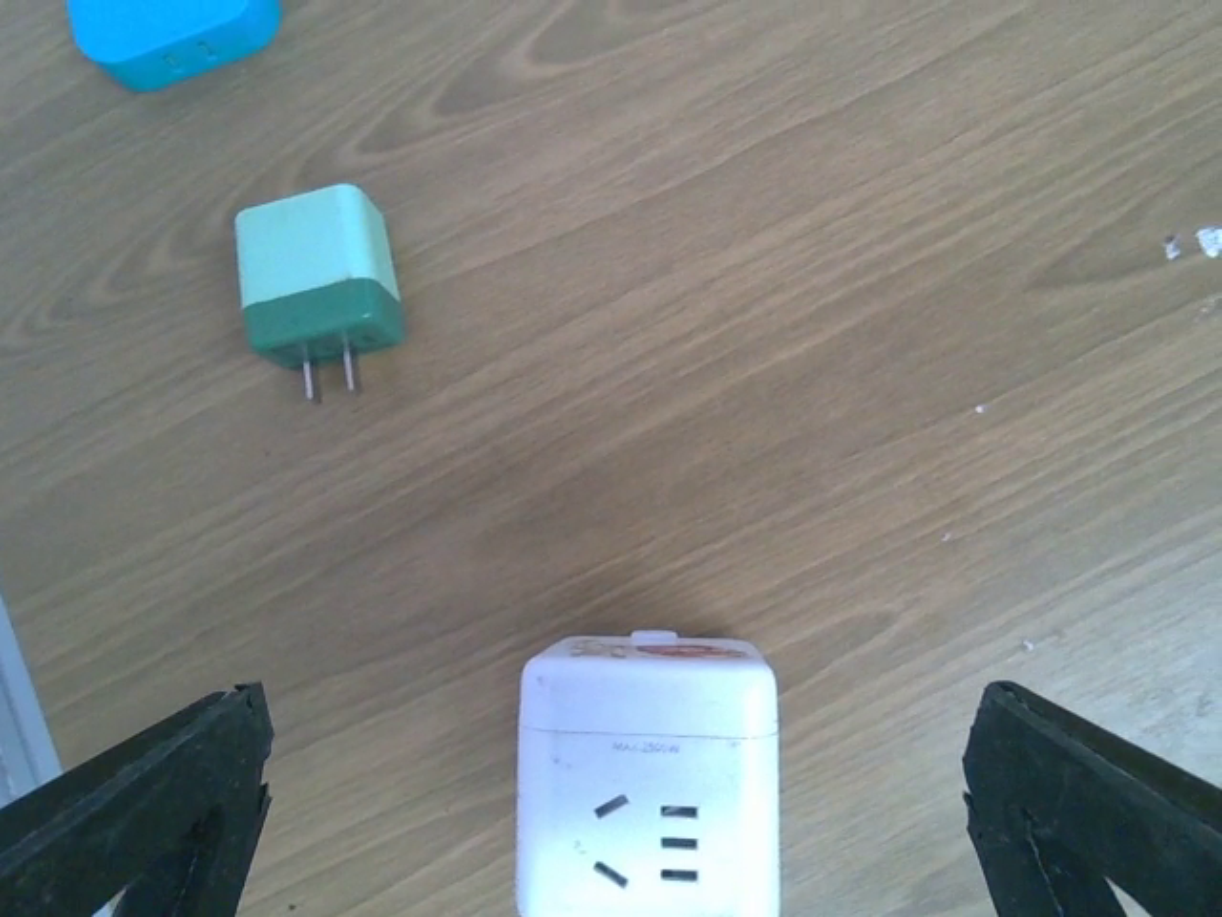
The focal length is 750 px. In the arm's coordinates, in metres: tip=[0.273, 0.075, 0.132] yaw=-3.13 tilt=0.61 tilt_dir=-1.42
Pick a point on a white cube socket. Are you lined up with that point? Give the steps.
White cube socket: at (650, 782)
Going straight down, the gripper lands at: (644, 676)
Offset right in the picture ≈ 0.001 m
Offset up in the picture ≈ -0.021 m
Picture right, in the arm's axes = (cos(yaw), sin(yaw)) = (cos(-3.13), sin(-3.13)) = (-1.000, -0.012)
Picture up, in the arm's axes = (-sin(yaw), cos(yaw)) = (0.012, -1.000)
Move = offset right × picture right + offset up × picture up = 0.001 × (-1.000, -0.012) + (-0.021) × (0.012, -1.000) = (-0.001, 0.021) m
New position = tip + move = (0.273, 0.075) + (-0.001, 0.021) = (0.272, 0.096) m
Length of the move = √((-0.001)² + 0.021²) = 0.021 m
Lined up (within 0.02 m)? 0.021 ≥ 0.02, so no
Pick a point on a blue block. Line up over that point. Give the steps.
Blue block: at (172, 37)
Going straight down, the gripper lands at: (644, 676)
Offset right in the picture ≈ -0.151 m
Offset up in the picture ≈ 0.197 m
Picture right, in the arm's axes = (cos(yaw), sin(yaw)) = (cos(-3.13), sin(-3.13)) = (-1.000, -0.012)
Picture up, in the arm's axes = (-sin(yaw), cos(yaw)) = (0.012, -1.000)
Move = offset right × picture right + offset up × picture up = -0.151 × (-1.000, -0.012) + 0.197 × (0.012, -1.000) = (0.153, -0.195) m
New position = tip + move = (0.273, 0.075) + (0.153, -0.195) = (0.426, -0.120) m
Length of the move = √(0.153² + (-0.195)²) = 0.248 m
Lined up to begin with (within 0.02 m)? 0.248 ≥ 0.02, so no
